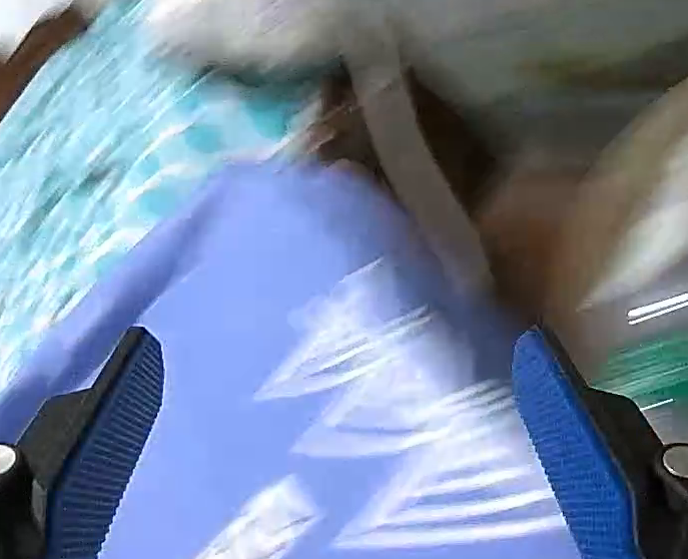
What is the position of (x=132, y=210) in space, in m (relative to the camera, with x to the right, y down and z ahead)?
(-0.261, -0.080, 0.731)

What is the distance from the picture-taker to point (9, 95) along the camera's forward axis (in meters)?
2.06

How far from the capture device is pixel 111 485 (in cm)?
8.9

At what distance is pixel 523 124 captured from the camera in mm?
549

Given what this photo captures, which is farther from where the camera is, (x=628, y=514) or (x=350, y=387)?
(x=350, y=387)

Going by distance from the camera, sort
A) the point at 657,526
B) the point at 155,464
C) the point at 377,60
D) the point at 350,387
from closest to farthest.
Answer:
the point at 657,526 < the point at 350,387 < the point at 155,464 < the point at 377,60

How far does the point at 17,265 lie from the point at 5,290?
154 millimetres

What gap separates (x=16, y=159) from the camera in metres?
1.87

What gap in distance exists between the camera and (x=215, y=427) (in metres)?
0.35

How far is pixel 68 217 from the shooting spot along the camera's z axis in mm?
1151

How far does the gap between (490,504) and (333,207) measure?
278mm

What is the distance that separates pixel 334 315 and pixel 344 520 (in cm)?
12.7

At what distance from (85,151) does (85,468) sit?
138.3 cm

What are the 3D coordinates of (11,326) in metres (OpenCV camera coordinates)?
(-0.576, 0.097, 0.968)

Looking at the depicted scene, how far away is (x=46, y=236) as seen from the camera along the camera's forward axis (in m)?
1.18

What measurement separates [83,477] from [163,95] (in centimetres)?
93.9

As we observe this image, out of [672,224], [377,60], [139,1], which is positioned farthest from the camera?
[139,1]

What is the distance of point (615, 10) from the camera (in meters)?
0.35

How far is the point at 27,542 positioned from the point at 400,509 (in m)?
0.18

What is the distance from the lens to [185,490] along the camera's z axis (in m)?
0.33

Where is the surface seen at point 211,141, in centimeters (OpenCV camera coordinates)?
(-16.1, -16.5, 72.6)

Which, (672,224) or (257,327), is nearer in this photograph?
(672,224)

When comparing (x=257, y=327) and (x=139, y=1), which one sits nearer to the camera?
(x=257, y=327)
